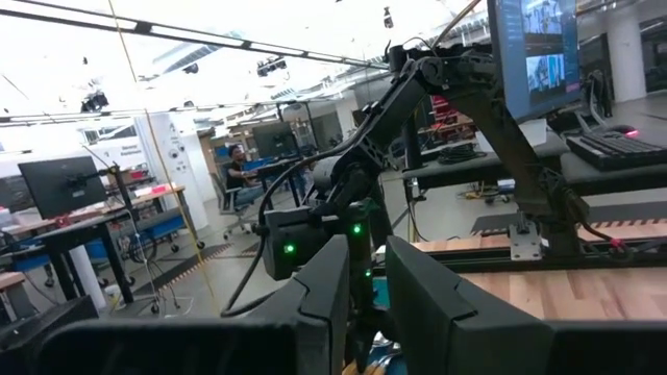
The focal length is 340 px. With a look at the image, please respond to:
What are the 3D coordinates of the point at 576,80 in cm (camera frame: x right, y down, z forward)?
(86.2, -39.4, 119.7)

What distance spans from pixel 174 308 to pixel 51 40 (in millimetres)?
3258

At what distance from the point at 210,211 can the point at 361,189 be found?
5.908 meters

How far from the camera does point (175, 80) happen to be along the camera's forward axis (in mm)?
5216

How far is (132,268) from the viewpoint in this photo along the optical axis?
3.801 metres

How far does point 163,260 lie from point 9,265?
83.69 inches

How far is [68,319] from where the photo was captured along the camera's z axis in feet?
6.351

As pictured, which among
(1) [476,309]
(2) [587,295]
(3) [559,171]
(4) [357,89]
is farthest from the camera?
(4) [357,89]

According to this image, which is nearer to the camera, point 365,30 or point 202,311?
point 202,311

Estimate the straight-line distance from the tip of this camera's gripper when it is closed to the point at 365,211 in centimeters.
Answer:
29.3

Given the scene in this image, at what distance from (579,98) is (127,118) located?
18.374ft

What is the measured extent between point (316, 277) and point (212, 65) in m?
5.992

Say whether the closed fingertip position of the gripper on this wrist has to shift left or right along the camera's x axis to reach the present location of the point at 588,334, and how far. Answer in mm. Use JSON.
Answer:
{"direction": "right", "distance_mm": 16}

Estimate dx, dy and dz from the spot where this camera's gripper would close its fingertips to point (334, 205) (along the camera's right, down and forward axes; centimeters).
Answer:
(-1.3, -0.2, 26.4)

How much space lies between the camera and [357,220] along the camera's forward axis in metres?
0.394

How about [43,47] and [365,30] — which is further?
[365,30]

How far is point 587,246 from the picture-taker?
594mm

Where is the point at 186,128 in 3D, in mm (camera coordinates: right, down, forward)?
(-2470, -1017, 5518)

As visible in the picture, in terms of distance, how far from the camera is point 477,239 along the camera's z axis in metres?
0.776

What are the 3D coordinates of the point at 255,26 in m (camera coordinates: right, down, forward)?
(-1.011, -2.057, 4.208)

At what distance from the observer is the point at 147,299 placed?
3.194 metres

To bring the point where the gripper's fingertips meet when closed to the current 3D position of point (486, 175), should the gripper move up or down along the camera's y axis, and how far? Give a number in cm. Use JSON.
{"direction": "up", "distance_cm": 6.2}

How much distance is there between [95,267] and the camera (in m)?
3.520

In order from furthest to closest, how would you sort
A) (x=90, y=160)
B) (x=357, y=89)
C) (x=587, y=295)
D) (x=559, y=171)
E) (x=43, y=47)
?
(x=357, y=89) > (x=43, y=47) > (x=90, y=160) > (x=559, y=171) > (x=587, y=295)

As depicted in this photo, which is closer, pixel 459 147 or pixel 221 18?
pixel 459 147

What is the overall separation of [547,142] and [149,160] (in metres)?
5.367

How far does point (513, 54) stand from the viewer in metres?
0.809
